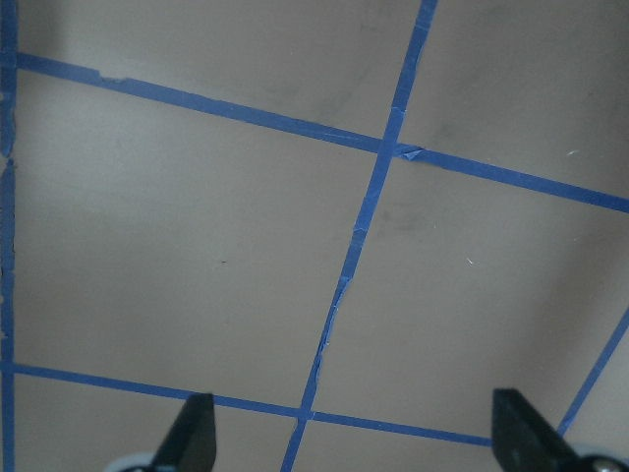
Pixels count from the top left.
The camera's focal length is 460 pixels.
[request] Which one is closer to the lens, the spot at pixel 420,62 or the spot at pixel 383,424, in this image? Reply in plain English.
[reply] Looks like the spot at pixel 420,62.
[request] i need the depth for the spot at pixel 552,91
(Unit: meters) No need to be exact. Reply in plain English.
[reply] 0.30 m or so.
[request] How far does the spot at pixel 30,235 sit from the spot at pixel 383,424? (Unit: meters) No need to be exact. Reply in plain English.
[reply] Close to 0.32 m.
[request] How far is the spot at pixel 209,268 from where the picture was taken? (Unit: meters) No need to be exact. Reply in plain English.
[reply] 0.34 m from the camera.
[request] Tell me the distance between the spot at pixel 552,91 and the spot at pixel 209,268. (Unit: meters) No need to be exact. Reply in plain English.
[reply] Approximately 0.27 m.
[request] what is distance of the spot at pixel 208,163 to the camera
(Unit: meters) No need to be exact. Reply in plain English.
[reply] I'd estimate 0.31 m.
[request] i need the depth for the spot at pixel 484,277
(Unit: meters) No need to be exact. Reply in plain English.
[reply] It's roughly 0.35 m from the lens.
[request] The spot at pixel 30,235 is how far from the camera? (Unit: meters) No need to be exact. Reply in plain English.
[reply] Roughly 0.32 m.
